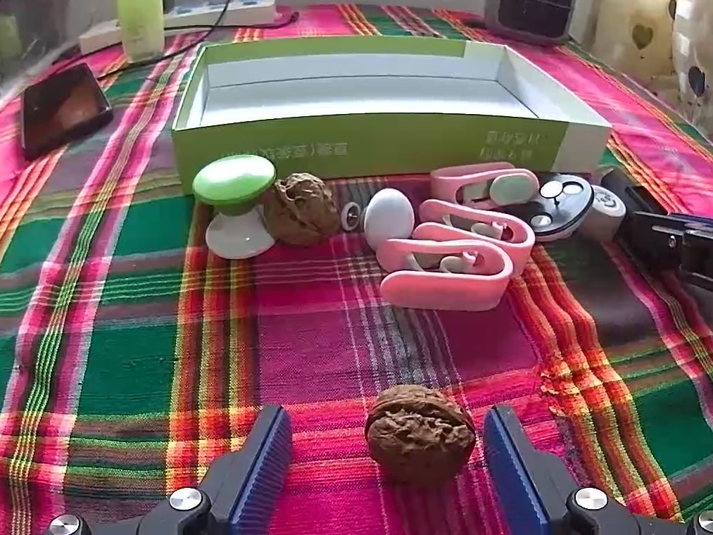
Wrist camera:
1. Which of the white power strip or the black phone could a straight wire from the camera reach only using the longer length?
the white power strip
2. Turned a quarter turn counterclockwise, would the walnut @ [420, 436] sit above the black phone in the picture?
yes
3. If a scanner read this picture from top to bottom, which of the black phone or the white power strip would get scanned first?
the white power strip
4. From the camera's view, which way should the black phone be slid if it is meant to get closer to the walnut sideways: right or left?
right
5. Scanning the photo from its right edge to its left, does the centre come before or after the white power strip?
before
6. In OpenGL-style texture coordinates with v = 0 at the bottom of the image, which has the greater v, the white power strip or the walnut?
the white power strip
